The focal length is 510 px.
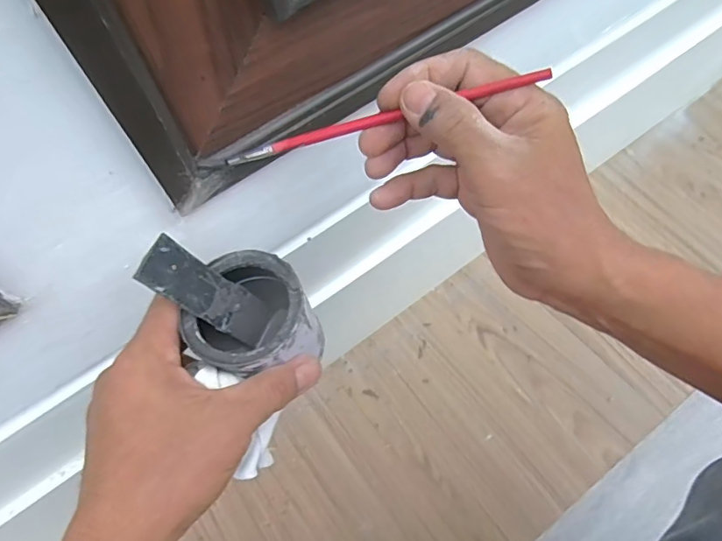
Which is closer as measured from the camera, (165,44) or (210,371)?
(165,44)

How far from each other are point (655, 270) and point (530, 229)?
0.061 m

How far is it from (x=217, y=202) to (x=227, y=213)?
0.48 inches

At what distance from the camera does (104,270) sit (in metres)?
0.310

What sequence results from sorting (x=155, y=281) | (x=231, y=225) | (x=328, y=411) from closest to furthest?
(x=155, y=281) → (x=231, y=225) → (x=328, y=411)

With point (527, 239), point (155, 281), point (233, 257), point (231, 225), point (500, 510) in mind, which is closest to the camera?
point (527, 239)

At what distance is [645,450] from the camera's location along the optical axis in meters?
0.605

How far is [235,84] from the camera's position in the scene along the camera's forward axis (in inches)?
10.86

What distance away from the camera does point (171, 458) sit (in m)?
0.232

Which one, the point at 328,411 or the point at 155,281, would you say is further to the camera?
the point at 328,411

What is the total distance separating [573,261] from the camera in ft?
0.756

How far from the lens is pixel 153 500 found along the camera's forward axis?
0.735 ft

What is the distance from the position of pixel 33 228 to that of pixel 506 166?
0.234 meters

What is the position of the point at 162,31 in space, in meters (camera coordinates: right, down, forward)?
(-0.088, -0.107, 0.229)

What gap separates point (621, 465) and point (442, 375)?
0.225m

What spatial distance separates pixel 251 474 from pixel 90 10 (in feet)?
0.748

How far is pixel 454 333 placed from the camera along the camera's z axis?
26.77 inches

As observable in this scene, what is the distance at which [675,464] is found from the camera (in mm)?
603

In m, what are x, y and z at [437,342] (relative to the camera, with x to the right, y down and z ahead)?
(0.101, 0.095, 0.675)

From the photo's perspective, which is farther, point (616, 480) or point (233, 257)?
point (616, 480)

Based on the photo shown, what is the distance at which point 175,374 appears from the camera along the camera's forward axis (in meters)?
0.256

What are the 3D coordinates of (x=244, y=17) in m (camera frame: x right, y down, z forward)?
(-0.057, -0.123, 0.249)

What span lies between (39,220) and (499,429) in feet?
1.762
